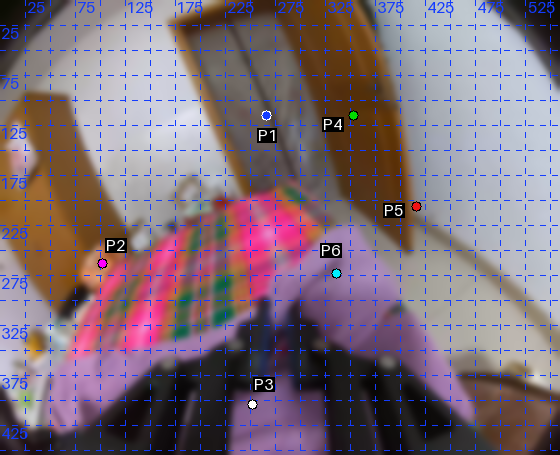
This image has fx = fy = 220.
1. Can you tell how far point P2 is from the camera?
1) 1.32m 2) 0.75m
2) 0.75m
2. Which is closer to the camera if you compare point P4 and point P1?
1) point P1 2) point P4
2) point P4
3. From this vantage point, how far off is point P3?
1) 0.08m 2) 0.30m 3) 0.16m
3) 0.16m
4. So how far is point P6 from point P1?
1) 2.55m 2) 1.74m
2) 1.74m
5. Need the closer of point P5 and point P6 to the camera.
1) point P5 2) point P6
2) point P6
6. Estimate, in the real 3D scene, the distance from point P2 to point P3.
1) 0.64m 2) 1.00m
2) 1.00m
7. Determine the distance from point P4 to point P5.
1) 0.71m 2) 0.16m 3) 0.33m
1) 0.71m
